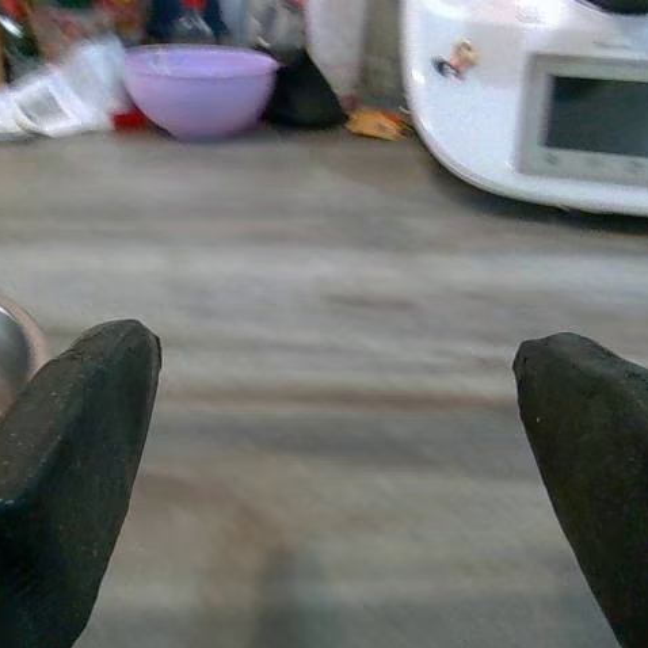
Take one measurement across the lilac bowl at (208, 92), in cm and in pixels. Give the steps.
Actual span ≈ 12.7 cm
Endpoints: (129, 92), (271, 92)
Span in pixels = 271 - 129 = 142 px
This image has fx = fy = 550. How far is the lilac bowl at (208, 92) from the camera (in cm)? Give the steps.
Distance from the camera = focal length * actual span / span in pixels = 550 * 12.7 / 142 = 49.2 cm
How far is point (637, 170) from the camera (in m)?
0.350
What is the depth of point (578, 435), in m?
0.082
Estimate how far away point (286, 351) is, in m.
0.244
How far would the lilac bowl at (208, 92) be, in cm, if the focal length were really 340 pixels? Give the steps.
Distance from the camera = focal length * actual span / span in pixels = 340 * 12.7 / 142 = 30.4 cm
